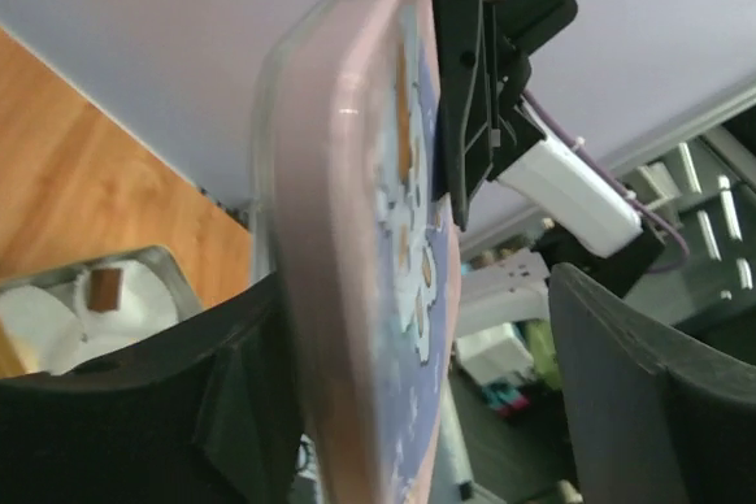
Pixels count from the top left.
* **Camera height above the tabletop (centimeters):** 38.1
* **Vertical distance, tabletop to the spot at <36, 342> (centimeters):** 1.5
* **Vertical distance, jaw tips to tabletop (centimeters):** 34.5
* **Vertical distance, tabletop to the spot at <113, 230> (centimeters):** 0.0
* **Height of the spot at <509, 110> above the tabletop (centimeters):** 38.5
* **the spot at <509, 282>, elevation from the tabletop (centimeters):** 29.9
